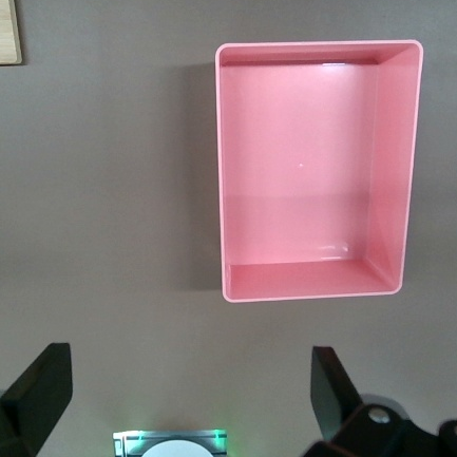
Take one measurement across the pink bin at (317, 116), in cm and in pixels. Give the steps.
Actual size ~ 25.6 cm
Edges: (220, 172), (412, 169)
Apparent size = sqrt((412 - 220)**2 + (172 - 169)**2) = 192 px
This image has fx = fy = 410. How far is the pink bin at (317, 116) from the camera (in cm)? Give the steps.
Depth = focal length * actual size / apparent size = 410 * 25.6 / 192 = 54.7 cm
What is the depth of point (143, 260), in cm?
62.4
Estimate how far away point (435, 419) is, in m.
0.728
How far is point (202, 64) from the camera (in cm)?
55.7
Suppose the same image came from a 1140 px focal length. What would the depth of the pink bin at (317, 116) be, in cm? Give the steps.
Depth = focal length * actual size / apparent size = 1140 * 25.6 / 192 = 152.0 cm
